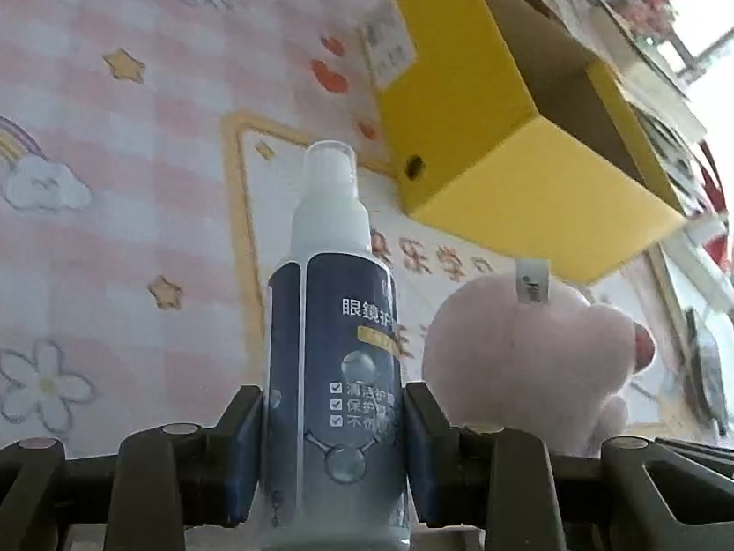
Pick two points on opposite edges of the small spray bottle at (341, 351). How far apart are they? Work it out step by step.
Real size ≈ 2.8 cm
Edges: (268, 351), (398, 351)
Size in the image = 398 − 268 = 130 px
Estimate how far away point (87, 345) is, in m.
0.252
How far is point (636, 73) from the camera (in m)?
0.774
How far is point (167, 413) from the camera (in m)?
0.259
